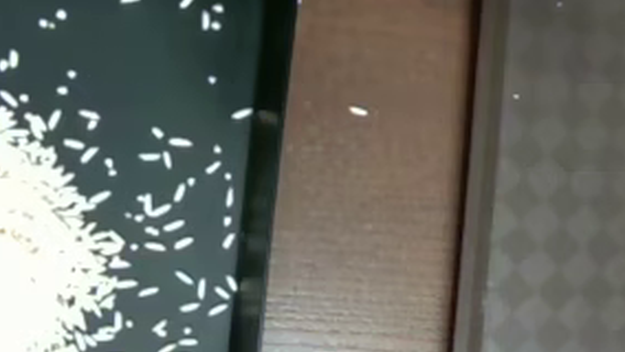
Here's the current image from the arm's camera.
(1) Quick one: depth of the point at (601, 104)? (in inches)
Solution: 10.4 in
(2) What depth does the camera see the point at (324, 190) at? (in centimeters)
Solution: 25.9 cm
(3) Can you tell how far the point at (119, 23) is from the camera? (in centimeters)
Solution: 25.0 cm
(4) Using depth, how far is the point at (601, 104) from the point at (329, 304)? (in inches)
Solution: 5.1 in
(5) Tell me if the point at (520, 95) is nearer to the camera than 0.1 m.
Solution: no
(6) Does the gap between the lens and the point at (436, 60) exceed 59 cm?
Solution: no
